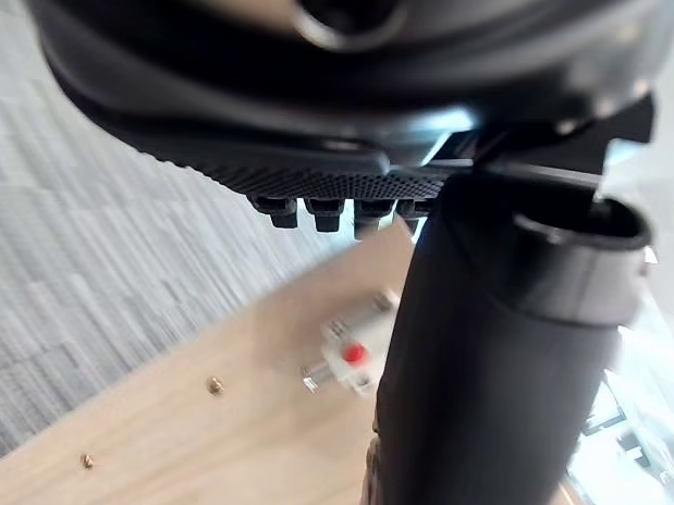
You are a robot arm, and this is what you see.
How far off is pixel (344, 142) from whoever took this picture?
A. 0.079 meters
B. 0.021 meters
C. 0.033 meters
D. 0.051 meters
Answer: D. 0.051 meters
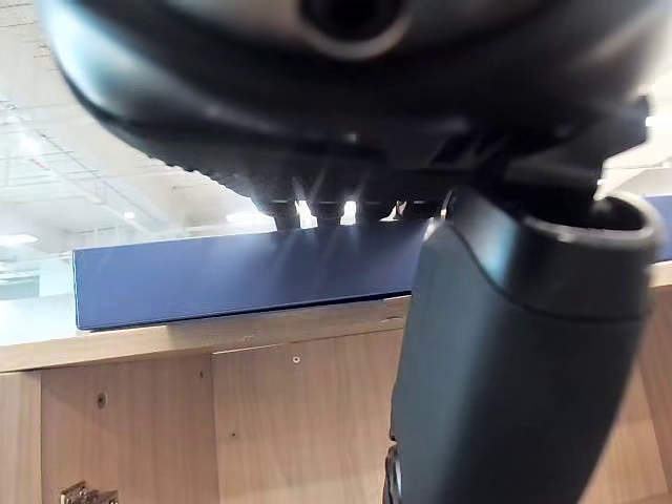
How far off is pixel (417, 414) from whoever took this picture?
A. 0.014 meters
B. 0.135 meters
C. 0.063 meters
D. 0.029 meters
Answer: C. 0.063 meters
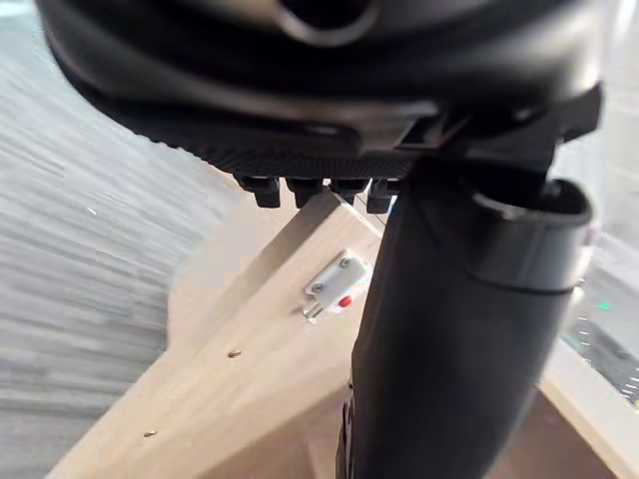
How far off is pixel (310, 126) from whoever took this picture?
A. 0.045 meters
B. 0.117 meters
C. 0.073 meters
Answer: A. 0.045 meters
